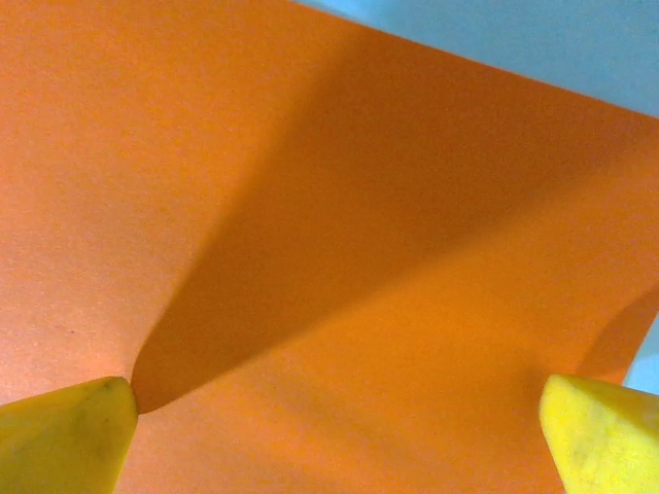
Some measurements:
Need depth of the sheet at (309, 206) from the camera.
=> Close to 8.3 centimeters.
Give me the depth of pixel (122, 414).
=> 9.0 centimeters.
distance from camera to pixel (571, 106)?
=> Its depth is about 7.8 centimeters.
